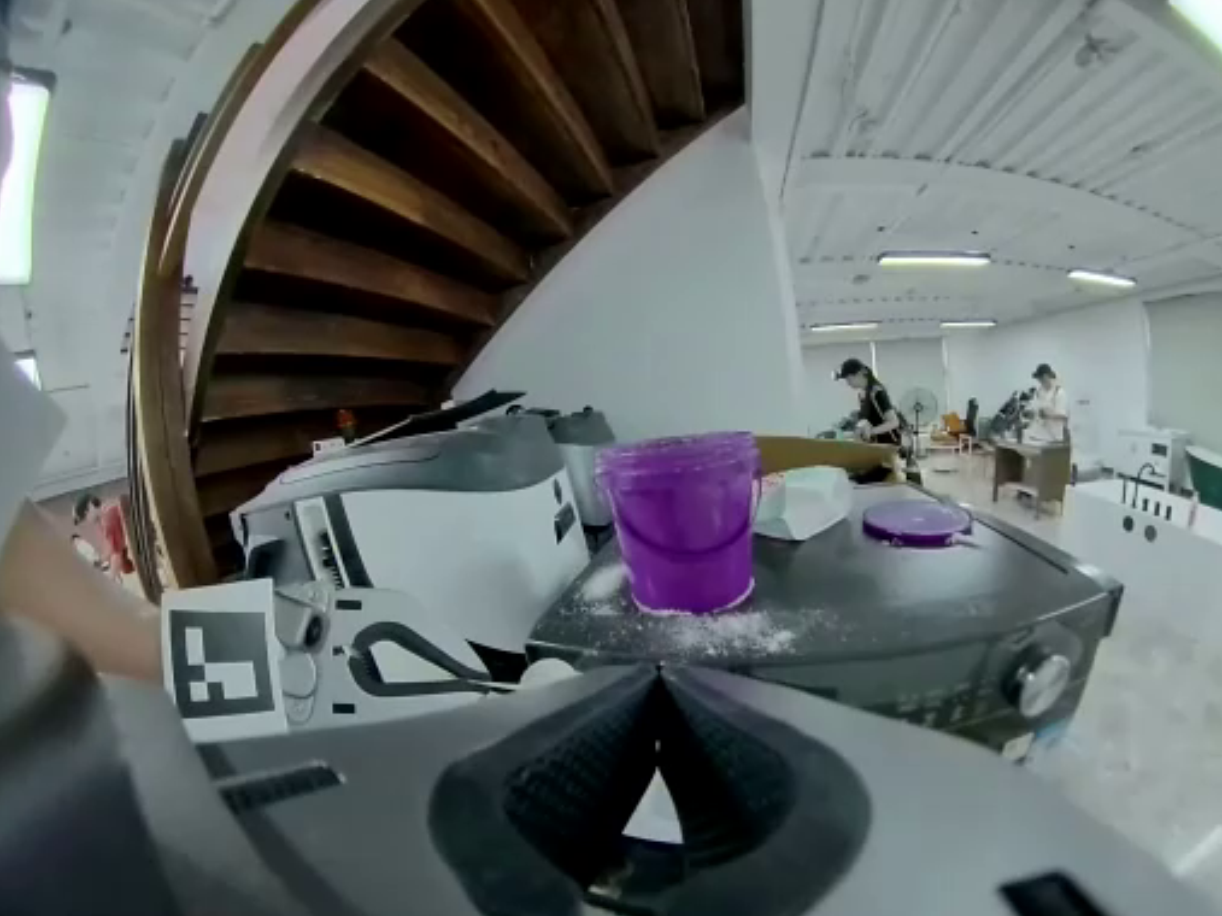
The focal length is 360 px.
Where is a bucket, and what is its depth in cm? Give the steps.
Location: (685, 521)
Edges: (618, 532), (753, 519)
Apparent span = sqrt((753 - 618)^2 + (532 - 519)^2) = 136 px
Physical span ≈ 13.1 cm
Depth = focal length * physical span / apparent span = 360 * 13.1 / 136 = 34.7 cm
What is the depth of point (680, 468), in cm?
30.6
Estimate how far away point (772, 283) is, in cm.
151.0
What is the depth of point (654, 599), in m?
0.363
